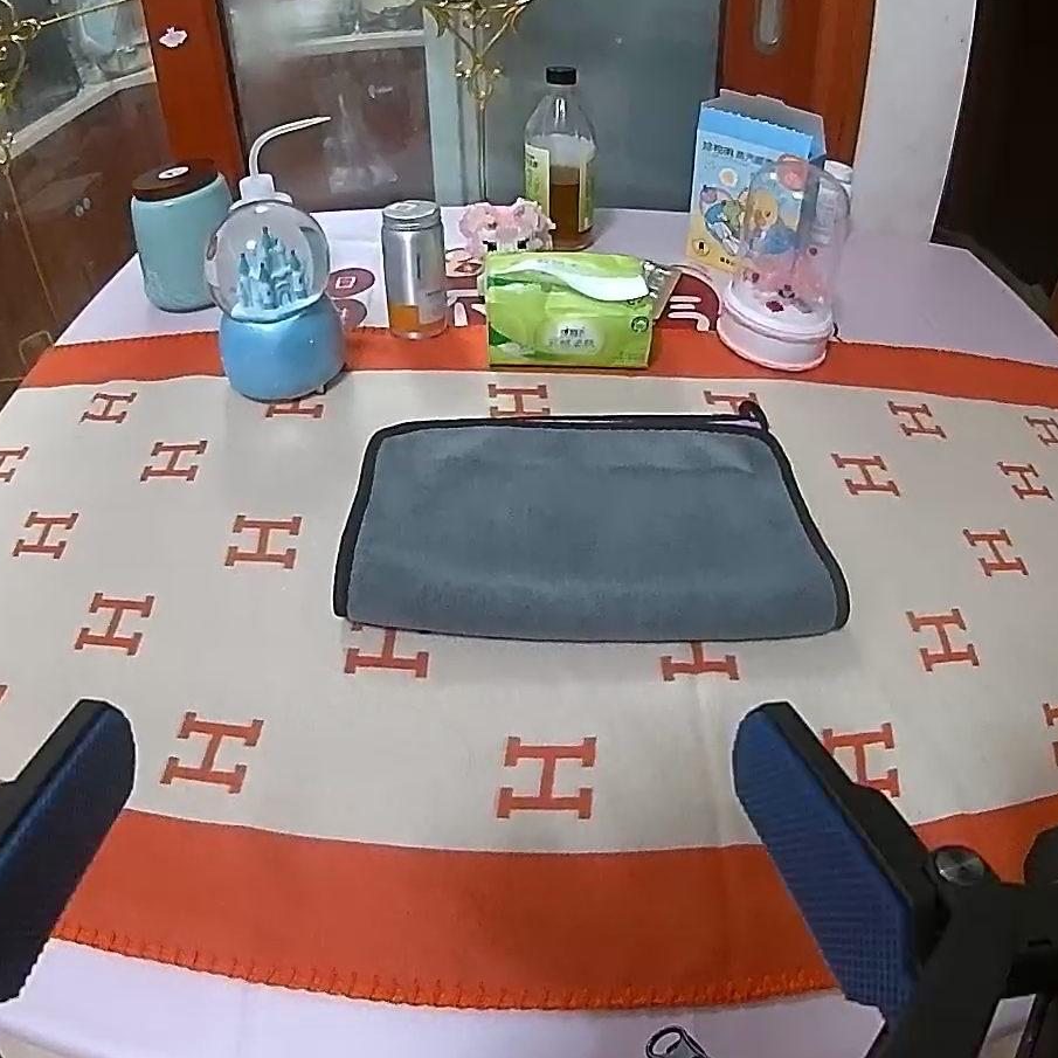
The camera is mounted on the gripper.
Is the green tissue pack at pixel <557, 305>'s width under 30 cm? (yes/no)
Yes

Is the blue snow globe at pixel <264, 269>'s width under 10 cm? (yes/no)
Yes

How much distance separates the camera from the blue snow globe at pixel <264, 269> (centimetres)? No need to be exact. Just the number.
51

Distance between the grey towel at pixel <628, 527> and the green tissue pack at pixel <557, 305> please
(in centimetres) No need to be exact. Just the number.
20

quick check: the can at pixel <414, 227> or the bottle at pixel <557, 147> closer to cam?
can

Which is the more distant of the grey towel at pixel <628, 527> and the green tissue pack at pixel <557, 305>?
green tissue pack

